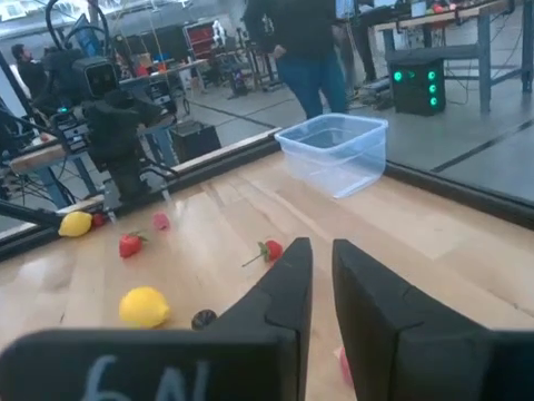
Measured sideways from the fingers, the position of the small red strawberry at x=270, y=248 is 1.6 inches left.
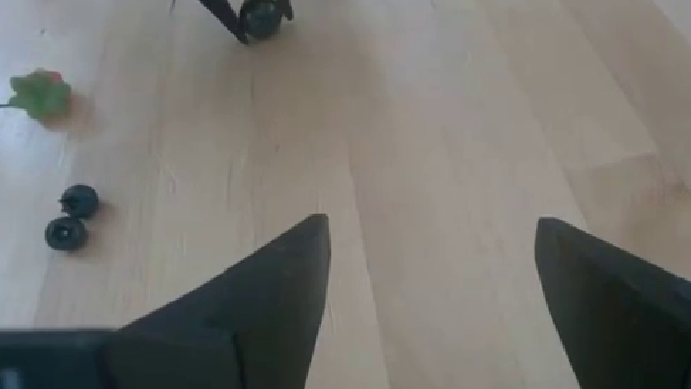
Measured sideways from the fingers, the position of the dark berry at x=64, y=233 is 6.3 inches left.
